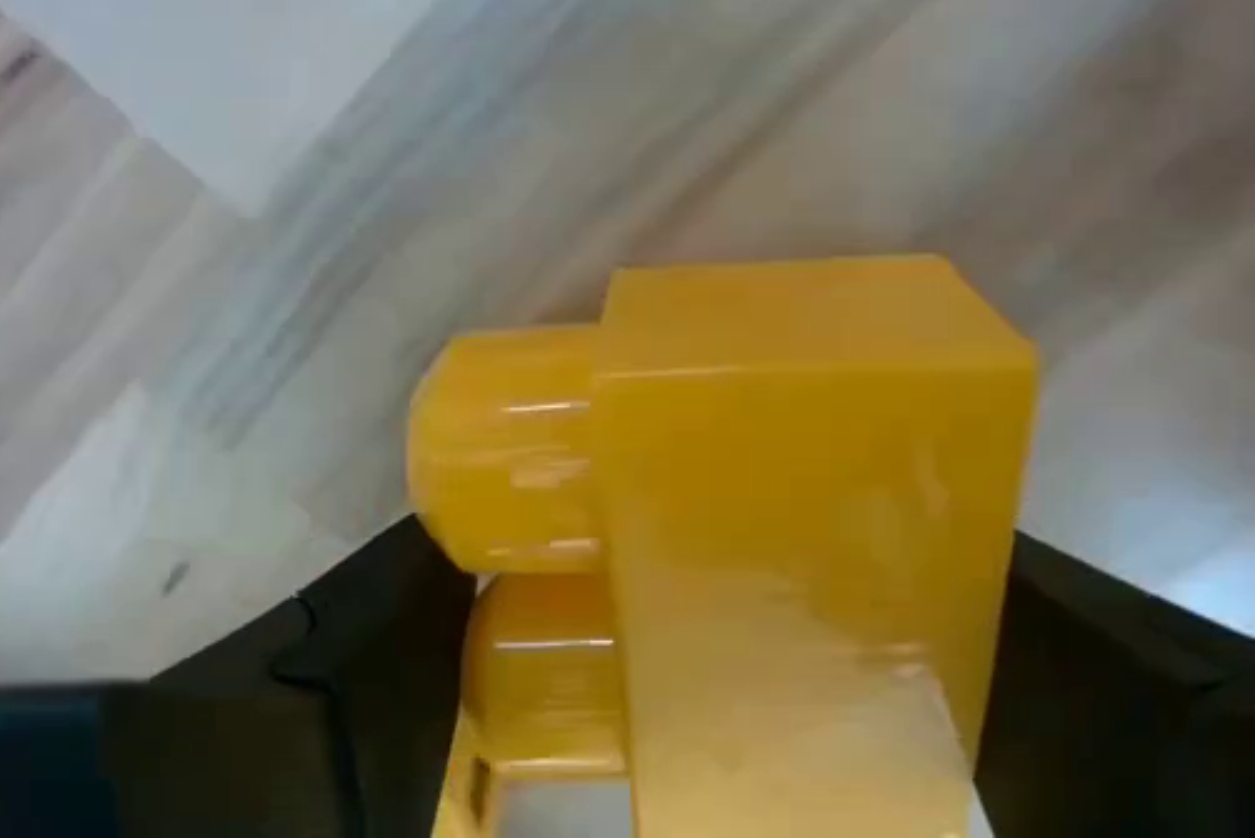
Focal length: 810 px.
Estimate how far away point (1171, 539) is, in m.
0.12
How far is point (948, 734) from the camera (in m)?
0.08
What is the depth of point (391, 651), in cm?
7.2
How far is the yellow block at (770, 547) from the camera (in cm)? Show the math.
Actual size ≈ 3.6 cm
Edges: (606, 547), (1008, 547)
Size in the image = 1008 − 606 = 402 px
Depth = focal length × actual size / size in the image = 810 × 3.6 / 402 = 7.3 cm
